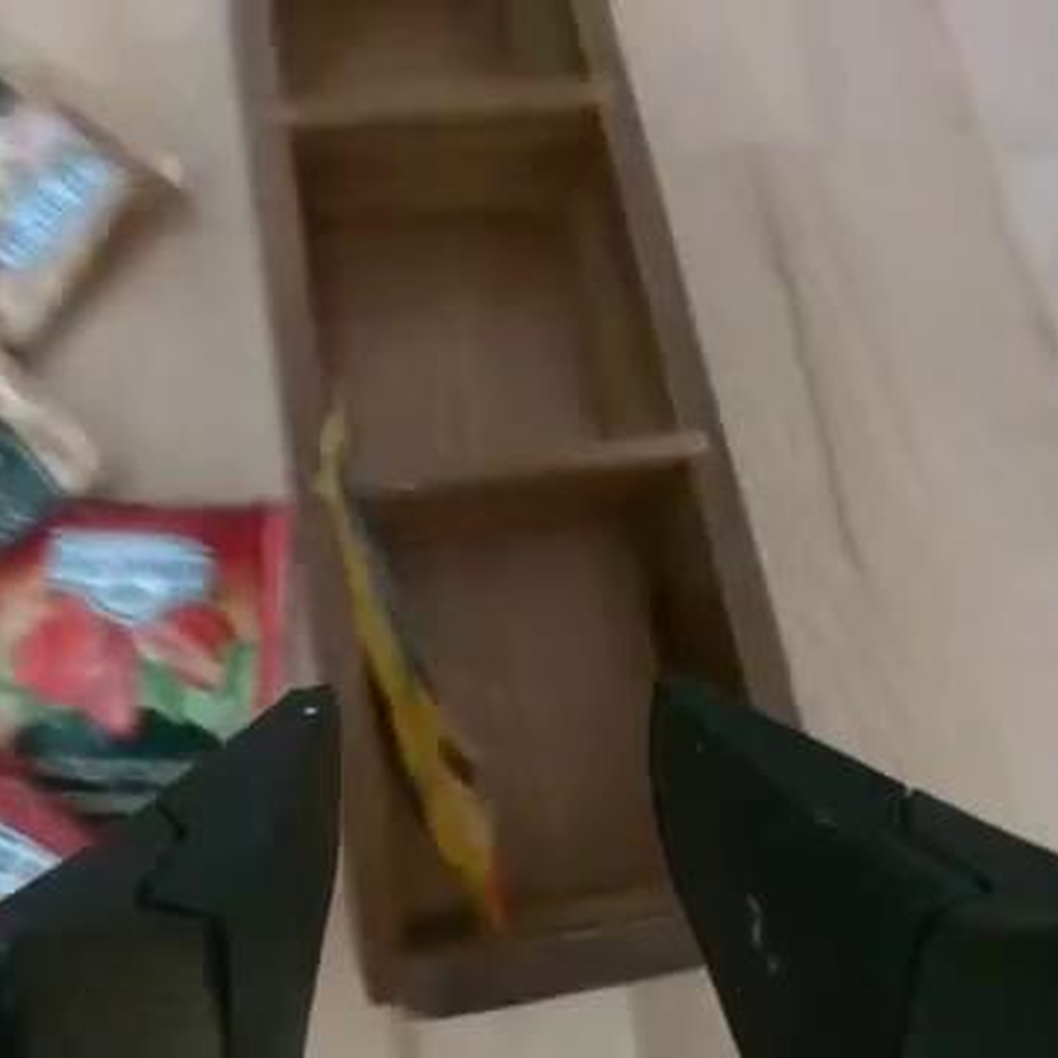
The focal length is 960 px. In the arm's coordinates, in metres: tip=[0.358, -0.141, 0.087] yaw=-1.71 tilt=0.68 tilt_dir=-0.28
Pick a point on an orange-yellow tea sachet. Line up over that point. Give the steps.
Orange-yellow tea sachet: at (412, 715)
Spot straight below the gripper: (437, 748)
Offset right in the picture ≈ -0.003 m
Offset up in the picture ≈ 0.006 m
Picture right, in the arm's axes = (cos(yaw), sin(yaw)) = (cos(-1.71), sin(-1.71)) = (-0.139, -0.990)
Picture up, in the arm's axes = (-sin(yaw), cos(yaw)) = (0.990, -0.139)
Move = offset right · picture right + offset up · picture up = -0.003 · (-0.139, -0.990) + 0.006 · (0.990, -0.139) = (0.006, 0.002) m
New position = tip + move = (0.358, -0.141) + (0.006, 0.002) = (0.364, -0.139) m
Distance to move = √(0.006² + 0.002²) = 0.006 m
Lined up before the move (within 0.02 m)? 0.006 < 0.02, so yes
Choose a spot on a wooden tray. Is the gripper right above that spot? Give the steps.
Wooden tray: at (630, 468)
Spot straight below the gripper: (437, 748)
Offset right in the picture ≈ 0.037 m
Offset up in the picture ≈ 0.052 m
Picture right, in the arm's axes = (cos(yaw), sin(yaw)) = (cos(-1.71), sin(-1.71)) = (-0.139, -0.990)
Picture up, in the arm's axes = (-sin(yaw), cos(yaw)) = (0.990, -0.139)
Move = offset right · picture right + offset up · picture up = 0.037 · (-0.139, -0.990) + 0.052 · (0.990, -0.139) = (0.046, -0.044) m
New position = tip + move = (0.358, -0.141) + (0.046, -0.044) = (0.404, -0.185) m
Distance to move = √(0.046² + (-0.044)²) = 0.064 m
Lined up (within 0.02 m)? 0.064 ≥ 0.02, so no
